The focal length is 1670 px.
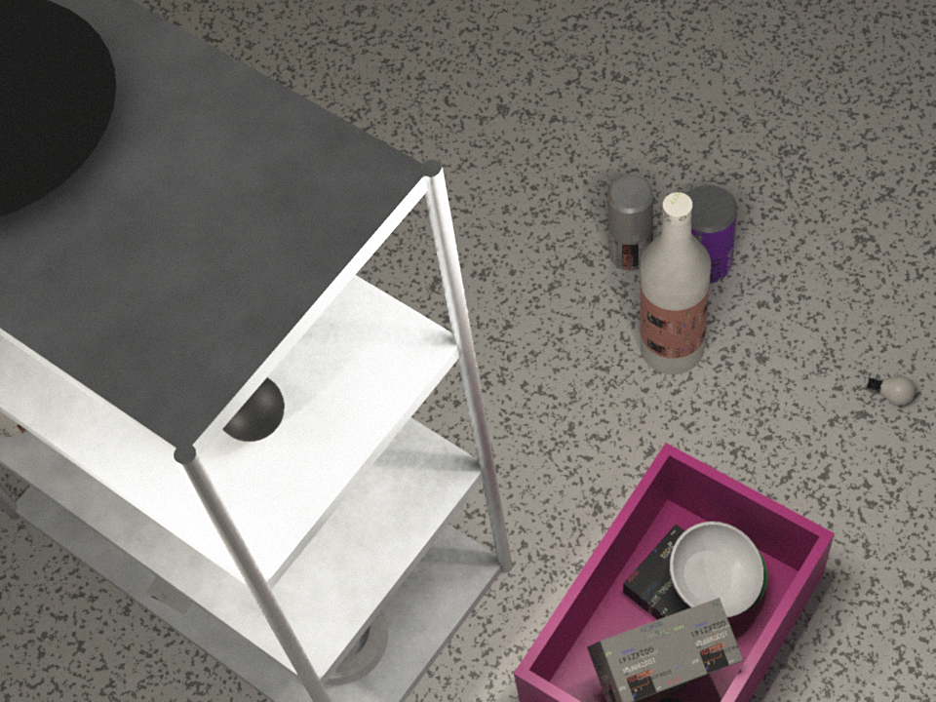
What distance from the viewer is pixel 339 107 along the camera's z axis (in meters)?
2.185

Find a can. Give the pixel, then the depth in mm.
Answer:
(715, 226), 1902 mm

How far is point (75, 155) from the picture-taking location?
1198mm

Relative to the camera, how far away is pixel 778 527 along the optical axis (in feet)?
5.763

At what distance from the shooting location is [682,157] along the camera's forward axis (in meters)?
2.099

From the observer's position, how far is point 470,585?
1830 millimetres

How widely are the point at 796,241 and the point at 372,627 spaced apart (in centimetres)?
70.1

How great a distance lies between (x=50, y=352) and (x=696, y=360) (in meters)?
0.976

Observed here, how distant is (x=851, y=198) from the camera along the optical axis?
2.047 metres

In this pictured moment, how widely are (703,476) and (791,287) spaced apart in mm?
341

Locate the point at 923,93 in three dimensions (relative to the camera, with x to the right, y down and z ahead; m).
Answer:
(0.578, -0.327, 2.113)

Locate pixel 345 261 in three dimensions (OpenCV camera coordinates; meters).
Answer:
(-0.085, -0.062, 1.153)

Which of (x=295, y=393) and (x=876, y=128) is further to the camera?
(x=876, y=128)

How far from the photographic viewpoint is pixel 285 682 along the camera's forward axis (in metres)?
1.795

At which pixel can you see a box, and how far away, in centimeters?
(665,652), 162.8 centimeters

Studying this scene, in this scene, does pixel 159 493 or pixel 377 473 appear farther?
pixel 377 473

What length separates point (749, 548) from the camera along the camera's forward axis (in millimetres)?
1765

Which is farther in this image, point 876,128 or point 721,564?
point 876,128

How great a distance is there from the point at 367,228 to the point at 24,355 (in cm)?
42.1
